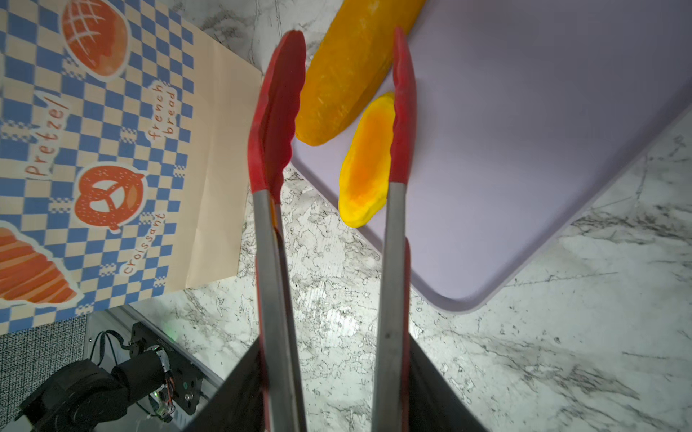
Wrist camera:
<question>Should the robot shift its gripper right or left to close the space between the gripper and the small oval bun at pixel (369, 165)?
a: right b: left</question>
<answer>a: right</answer>
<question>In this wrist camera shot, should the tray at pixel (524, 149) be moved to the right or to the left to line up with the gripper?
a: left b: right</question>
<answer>a: left</answer>
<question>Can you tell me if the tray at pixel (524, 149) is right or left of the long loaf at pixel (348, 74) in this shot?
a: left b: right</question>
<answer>b: right</answer>
